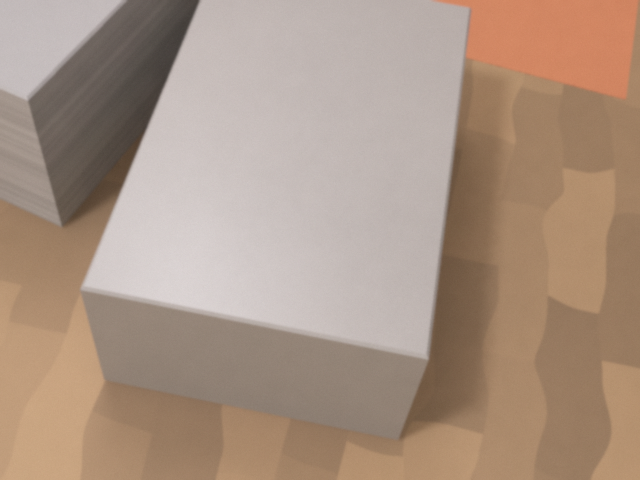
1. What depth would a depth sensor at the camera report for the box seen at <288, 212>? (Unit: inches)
9.0 in
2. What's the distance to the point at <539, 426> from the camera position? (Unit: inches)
9.9 in
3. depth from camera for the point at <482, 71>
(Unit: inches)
13.3 in
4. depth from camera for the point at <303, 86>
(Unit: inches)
10.1 in
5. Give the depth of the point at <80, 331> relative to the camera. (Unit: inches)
10.2 in
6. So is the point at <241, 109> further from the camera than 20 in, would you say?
No
